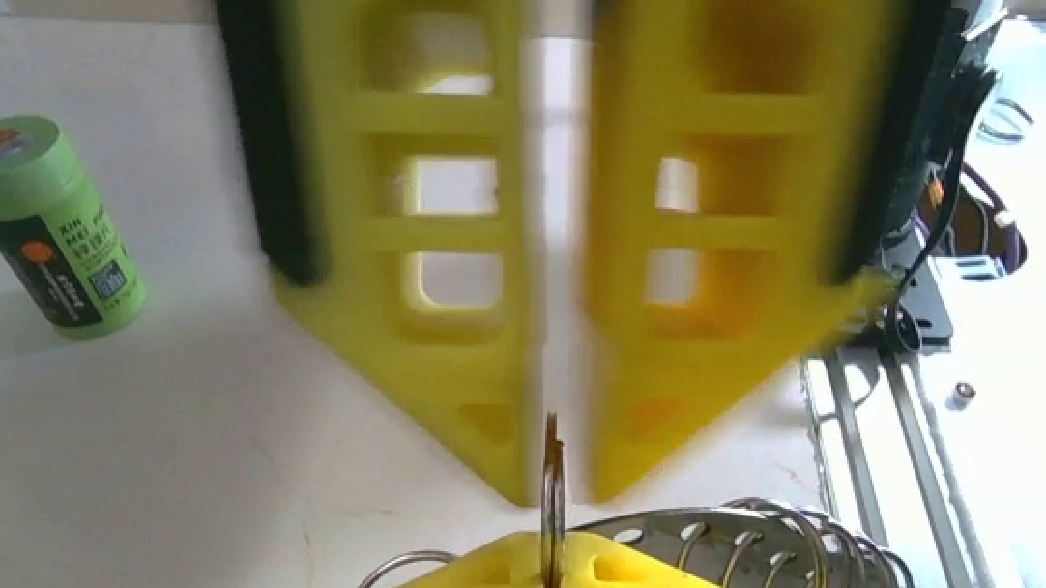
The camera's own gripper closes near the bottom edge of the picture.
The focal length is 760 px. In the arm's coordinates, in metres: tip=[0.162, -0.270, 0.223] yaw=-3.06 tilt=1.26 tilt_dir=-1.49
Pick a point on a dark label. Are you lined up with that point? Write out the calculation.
Dark label: pixel (24, 240)
Going straight down, the gripper lands at: (555, 576)
Gap right in the picture ≈ -0.246 m
Gap up in the picture ≈ 0.228 m
Picture right, in the arm's axes = (cos(yaw), sin(yaw)) = (cos(-3.06), sin(-3.06)) = (-0.997, -0.082)
Picture up, in the arm's axes = (-sin(yaw), cos(yaw)) = (0.082, -0.997)
Move = gap right * picture right + gap up * picture up = -0.246 * (-0.997, -0.082) + 0.228 * (0.082, -0.997) = (0.264, -0.207) m
Target = tip + move = (0.162, -0.270) + (0.264, -0.207) = (0.426, -0.477) m
Length of the move = sqrt(0.264^2 + (-0.207)^2) = 0.335 m
Lined up (within 0.02 m)? 0.335 >= 0.02, so no
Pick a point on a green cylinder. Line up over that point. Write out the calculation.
Green cylinder: pixel (14, 167)
Going straight down, the gripper lands at: (555, 576)
Gap right in the picture ≈ -0.236 m
Gap up in the picture ≈ 0.234 m
Picture right, in the arm's axes = (cos(yaw), sin(yaw)) = (cos(-3.06), sin(-3.06)) = (-0.997, -0.082)
Picture up, in the arm's axes = (-sin(yaw), cos(yaw)) = (0.082, -0.997)
Move = gap right * picture right + gap up * picture up = -0.236 * (-0.997, -0.082) + 0.234 * (0.082, -0.997) = (0.254, -0.214) m
Target = tip + move = (0.162, -0.270) + (0.254, -0.214) = (0.416, -0.484) m
Length of the move = sqrt(0.254^2 + (-0.214)^2) = 0.332 m
Lined up to begin with (within 0.02 m)? 0.332 >= 0.02, so no
